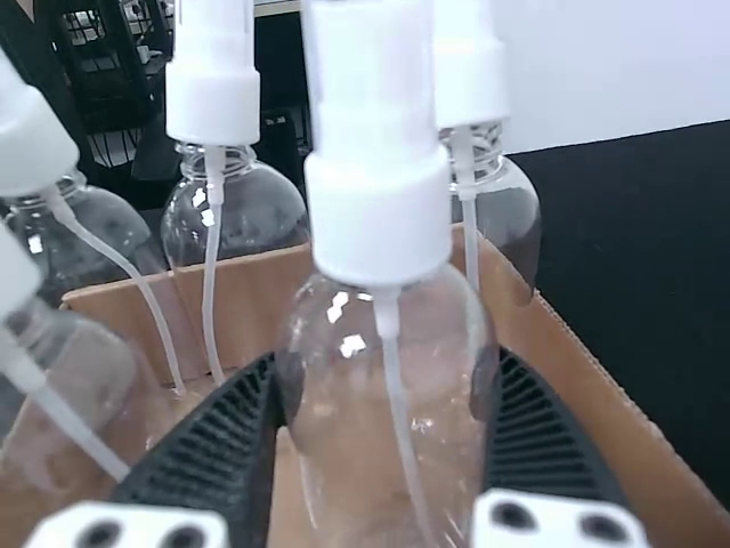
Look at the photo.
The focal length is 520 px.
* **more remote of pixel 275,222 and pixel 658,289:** pixel 658,289
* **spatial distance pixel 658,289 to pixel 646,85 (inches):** 19
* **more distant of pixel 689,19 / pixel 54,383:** pixel 689,19
